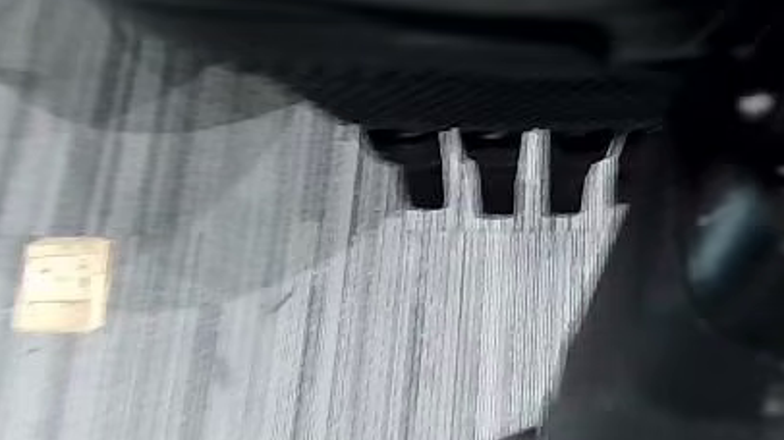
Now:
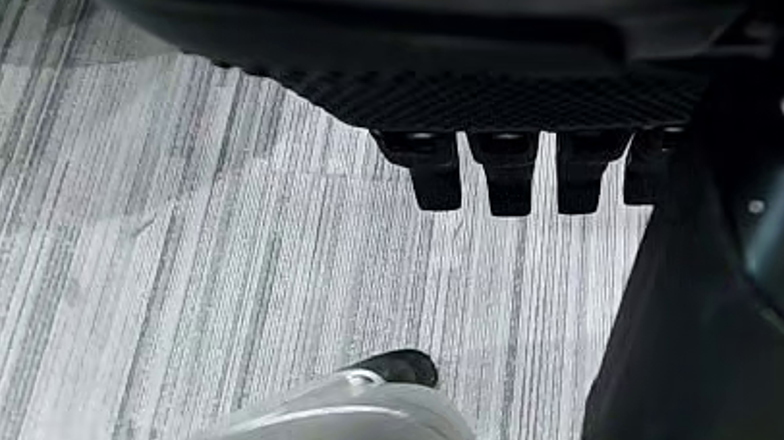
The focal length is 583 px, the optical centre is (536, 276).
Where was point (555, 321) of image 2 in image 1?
hidden
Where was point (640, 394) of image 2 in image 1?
on the gripper
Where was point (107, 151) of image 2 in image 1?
[238, 219]
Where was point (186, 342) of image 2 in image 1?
[341, 422]
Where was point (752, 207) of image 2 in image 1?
on the gripper
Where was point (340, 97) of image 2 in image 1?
on the gripper
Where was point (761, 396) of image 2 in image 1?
on the gripper
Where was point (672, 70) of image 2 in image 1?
on the gripper
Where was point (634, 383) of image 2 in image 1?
on the gripper
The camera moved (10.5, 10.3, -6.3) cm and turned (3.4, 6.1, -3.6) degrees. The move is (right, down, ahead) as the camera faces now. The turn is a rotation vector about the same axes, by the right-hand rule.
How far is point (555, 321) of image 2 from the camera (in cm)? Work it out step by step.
In image 1: hidden, so can't triangulate
Estimated depth ≈ 65.1 cm
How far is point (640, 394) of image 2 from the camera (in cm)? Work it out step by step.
In image 1: it moves with the camera, so can't triangulate
Estimated depth ≈ 6.0 cm
